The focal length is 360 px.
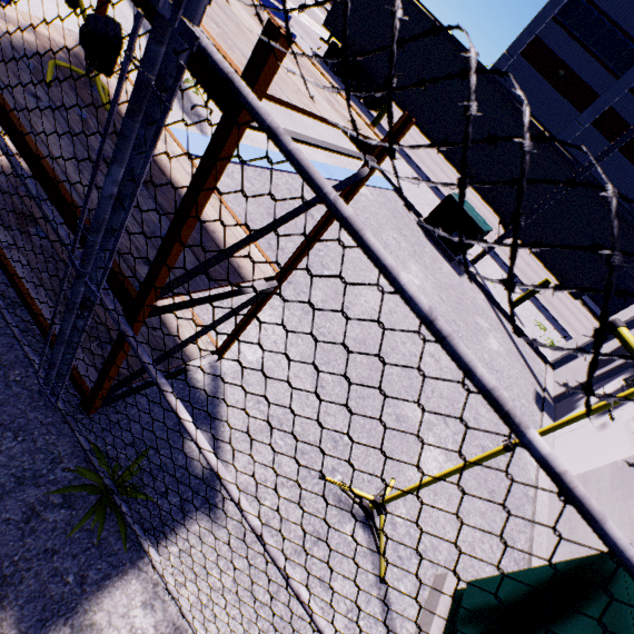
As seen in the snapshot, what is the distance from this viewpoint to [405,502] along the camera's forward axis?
10.9ft

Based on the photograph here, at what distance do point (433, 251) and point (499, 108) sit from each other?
302 inches

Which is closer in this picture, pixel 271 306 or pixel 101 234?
pixel 101 234

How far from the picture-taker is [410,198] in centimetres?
1057

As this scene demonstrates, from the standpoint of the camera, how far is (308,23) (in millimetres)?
23976

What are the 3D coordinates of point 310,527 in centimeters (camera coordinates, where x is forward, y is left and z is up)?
(262, 4, -158)

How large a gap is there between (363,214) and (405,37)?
36.0ft

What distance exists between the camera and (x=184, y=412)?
4.58ft

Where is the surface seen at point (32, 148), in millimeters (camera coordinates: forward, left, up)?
(1858, 1408, 834)

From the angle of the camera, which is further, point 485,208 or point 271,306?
point 485,208

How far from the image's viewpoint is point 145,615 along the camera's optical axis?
5.96ft

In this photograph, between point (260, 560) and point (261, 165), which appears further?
point (261, 165)

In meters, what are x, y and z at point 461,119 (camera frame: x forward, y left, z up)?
(13.47, -5.47, 7.43)

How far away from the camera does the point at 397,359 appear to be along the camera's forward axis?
4837 millimetres

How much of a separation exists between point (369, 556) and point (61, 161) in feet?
10.9

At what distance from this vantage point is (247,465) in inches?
104

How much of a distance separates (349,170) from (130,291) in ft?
26.5

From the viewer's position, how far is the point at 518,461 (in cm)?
516

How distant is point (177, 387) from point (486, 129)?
1470 cm

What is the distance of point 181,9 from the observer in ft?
2.98

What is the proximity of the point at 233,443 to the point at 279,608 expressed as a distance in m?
1.08

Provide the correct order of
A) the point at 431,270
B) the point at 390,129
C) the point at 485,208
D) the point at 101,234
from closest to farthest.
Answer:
the point at 390,129 < the point at 101,234 < the point at 431,270 < the point at 485,208

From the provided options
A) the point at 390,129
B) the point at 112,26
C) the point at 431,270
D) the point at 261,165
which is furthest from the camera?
the point at 431,270
